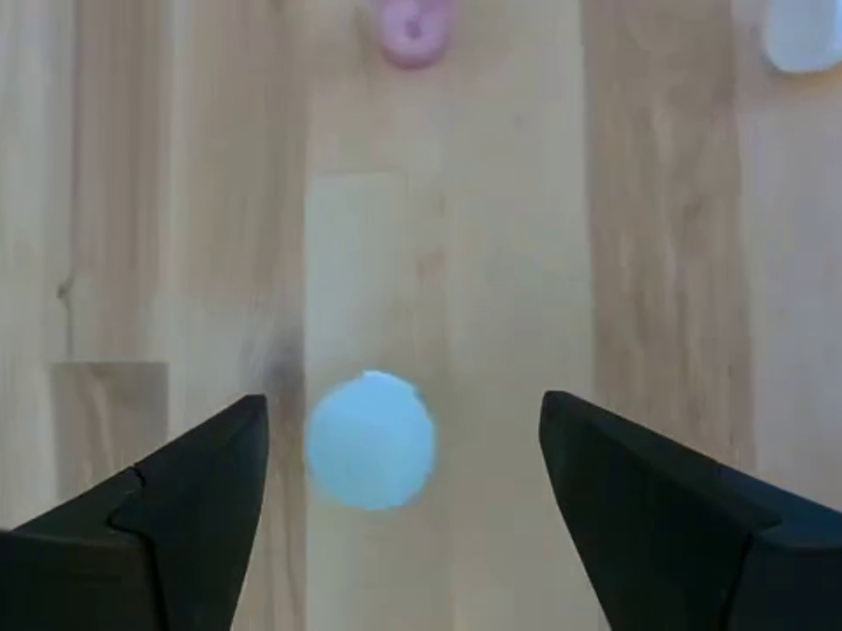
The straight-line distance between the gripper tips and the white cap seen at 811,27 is 17 centimeters.
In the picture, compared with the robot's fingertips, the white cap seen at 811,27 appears higher.
